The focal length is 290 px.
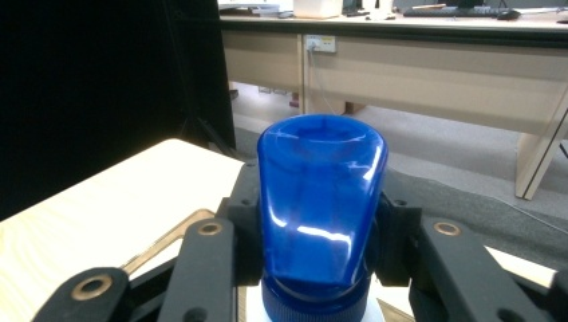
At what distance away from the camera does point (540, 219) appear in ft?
4.064

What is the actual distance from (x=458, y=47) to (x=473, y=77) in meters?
0.142

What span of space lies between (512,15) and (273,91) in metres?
1.870

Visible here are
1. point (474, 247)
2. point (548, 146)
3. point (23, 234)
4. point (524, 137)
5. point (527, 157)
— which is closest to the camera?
point (474, 247)

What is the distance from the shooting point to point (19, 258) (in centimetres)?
40.5

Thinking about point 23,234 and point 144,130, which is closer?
point 23,234

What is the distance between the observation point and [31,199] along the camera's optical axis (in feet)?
3.691

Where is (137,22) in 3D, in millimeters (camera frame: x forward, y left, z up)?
(1271, 643, 609)

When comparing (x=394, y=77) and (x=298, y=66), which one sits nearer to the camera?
(x=394, y=77)

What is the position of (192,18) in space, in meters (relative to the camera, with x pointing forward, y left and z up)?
(1.306, 0.412, 0.642)

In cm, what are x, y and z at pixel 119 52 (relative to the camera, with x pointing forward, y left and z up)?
(124.5, 70.4, 46.3)

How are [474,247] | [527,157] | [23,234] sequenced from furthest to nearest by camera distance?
[527,157], [23,234], [474,247]

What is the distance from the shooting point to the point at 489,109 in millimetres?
1262

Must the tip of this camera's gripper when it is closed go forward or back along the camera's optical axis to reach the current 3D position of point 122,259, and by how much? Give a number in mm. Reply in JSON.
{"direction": "forward", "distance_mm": 281}

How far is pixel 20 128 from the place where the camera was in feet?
3.376

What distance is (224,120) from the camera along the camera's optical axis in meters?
1.532

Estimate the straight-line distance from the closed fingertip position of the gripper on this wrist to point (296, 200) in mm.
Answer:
36

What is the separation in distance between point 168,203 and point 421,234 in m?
0.479

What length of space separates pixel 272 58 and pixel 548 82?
4.237ft

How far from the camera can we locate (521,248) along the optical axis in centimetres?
111.3

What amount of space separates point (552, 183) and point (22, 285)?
1965 mm

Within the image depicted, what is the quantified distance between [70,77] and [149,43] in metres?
0.373

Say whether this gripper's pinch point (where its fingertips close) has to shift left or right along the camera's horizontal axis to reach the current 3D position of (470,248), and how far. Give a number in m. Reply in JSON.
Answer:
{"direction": "right", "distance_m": 0.033}

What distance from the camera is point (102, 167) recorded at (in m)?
1.328

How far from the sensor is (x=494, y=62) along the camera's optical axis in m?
1.167

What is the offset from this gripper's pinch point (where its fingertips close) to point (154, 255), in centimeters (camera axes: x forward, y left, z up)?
(28.2, 18.4, -12.2)

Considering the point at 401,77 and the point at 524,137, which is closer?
the point at 401,77
